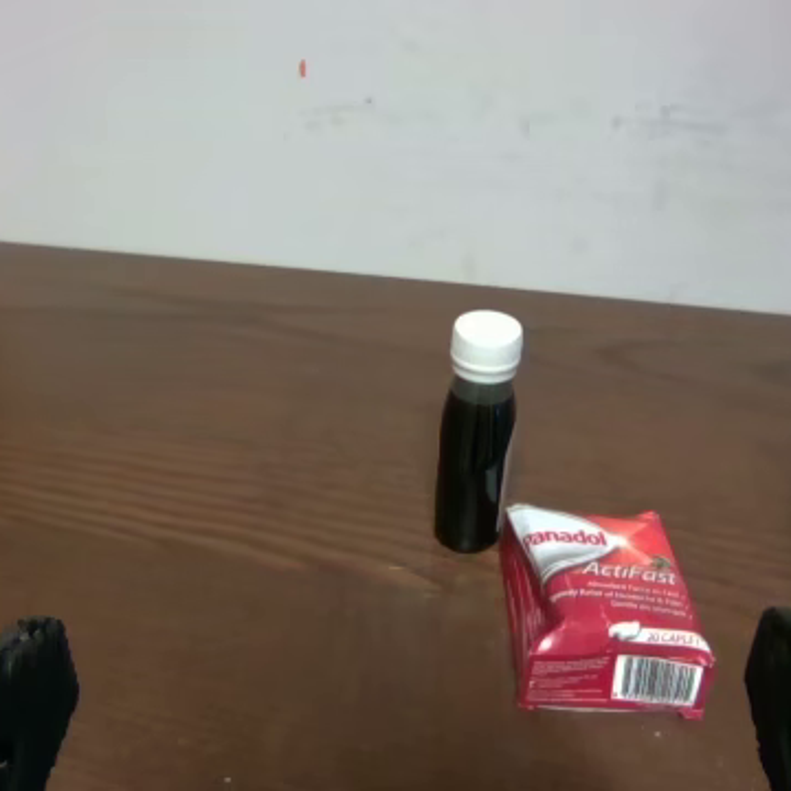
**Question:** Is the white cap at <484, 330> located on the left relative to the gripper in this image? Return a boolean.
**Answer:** False

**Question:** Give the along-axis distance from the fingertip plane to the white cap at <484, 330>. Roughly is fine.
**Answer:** 0.21 meters.

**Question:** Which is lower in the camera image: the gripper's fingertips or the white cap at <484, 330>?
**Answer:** The gripper's fingertips.

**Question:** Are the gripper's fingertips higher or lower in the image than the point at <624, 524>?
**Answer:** Lower.

